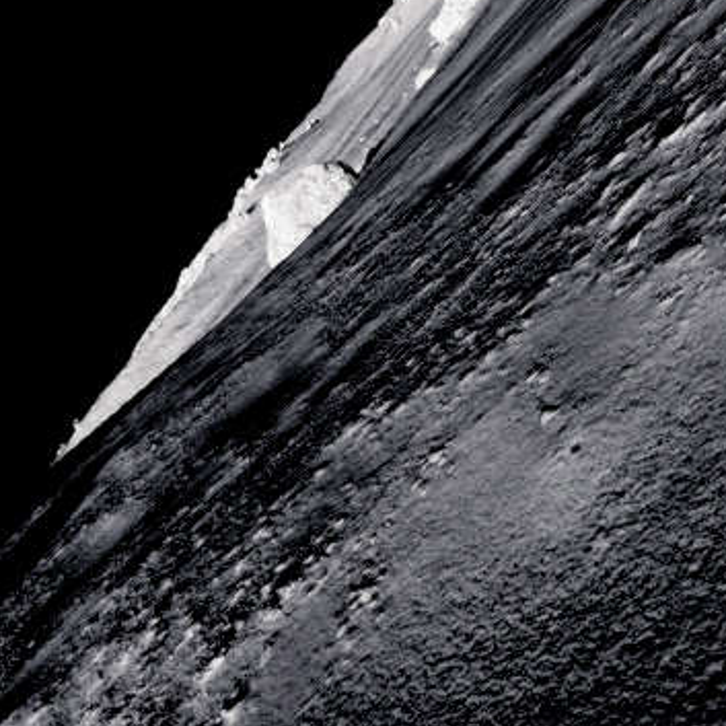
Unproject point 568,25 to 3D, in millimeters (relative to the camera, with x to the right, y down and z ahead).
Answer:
(2016, -3297, 5876)

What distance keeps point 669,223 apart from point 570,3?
21.3 ft

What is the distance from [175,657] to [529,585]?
148 centimetres

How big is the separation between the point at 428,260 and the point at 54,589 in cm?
363

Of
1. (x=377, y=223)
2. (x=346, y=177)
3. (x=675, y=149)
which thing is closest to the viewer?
(x=675, y=149)

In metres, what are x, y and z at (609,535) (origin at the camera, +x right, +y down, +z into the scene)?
(0.41, 0.27, 1.12)

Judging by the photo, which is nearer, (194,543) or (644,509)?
(644,509)

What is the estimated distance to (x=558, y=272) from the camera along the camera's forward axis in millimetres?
2058

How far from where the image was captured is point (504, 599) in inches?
48.5

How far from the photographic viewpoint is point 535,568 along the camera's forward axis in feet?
3.99

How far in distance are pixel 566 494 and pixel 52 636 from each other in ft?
12.4

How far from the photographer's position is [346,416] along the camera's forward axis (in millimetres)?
2754

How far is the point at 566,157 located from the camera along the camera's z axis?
9.43 feet

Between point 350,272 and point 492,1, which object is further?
point 492,1

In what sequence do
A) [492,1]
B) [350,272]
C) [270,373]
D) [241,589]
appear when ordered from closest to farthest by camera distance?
[241,589], [270,373], [350,272], [492,1]

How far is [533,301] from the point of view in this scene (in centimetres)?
205

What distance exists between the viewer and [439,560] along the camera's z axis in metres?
1.47

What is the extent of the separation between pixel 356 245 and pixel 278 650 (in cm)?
530

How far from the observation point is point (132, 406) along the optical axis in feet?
39.1

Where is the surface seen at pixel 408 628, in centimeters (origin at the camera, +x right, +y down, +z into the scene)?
(9, 50, 140)

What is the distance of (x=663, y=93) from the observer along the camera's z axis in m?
2.37

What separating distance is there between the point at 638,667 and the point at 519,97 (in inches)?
207

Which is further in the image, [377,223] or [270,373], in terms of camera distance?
[377,223]
